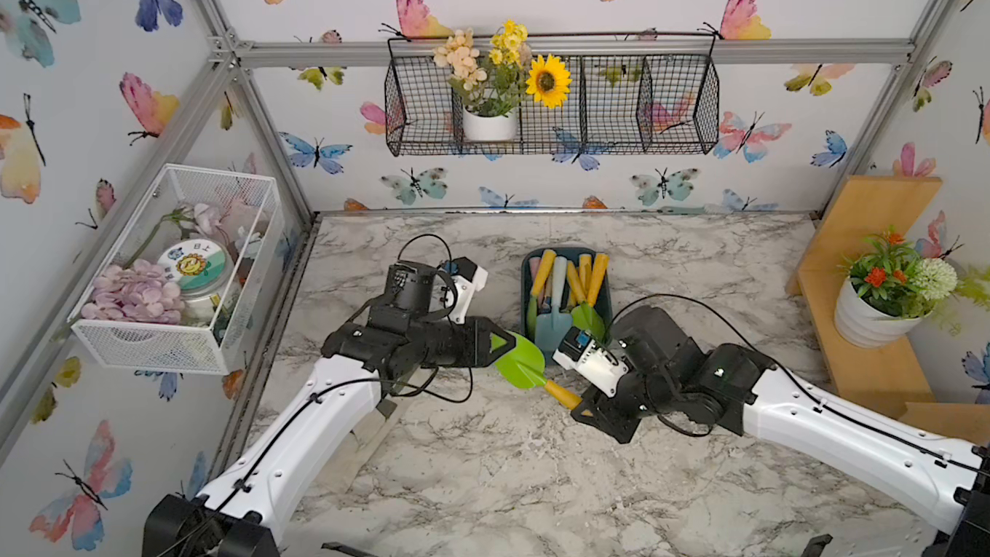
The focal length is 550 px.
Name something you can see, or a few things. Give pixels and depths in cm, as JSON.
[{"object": "red flower plant white pot", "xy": [884, 294], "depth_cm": 83.2}, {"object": "sunflower bouquet white pot", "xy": [493, 76], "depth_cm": 87.8}, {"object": "wooden zigzag shelf", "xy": [840, 211], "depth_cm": 91.9}, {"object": "pink artificial flowers", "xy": [141, 291], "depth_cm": 60.8}, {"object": "round green tin", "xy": [199, 266], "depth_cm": 66.6}, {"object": "white wire mesh basket", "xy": [185, 281], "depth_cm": 65.4}]
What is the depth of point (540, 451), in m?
0.896
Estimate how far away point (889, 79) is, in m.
0.998
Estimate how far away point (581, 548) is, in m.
0.806
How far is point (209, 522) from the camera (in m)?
0.423
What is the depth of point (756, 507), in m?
0.843
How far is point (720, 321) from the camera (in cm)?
105.6
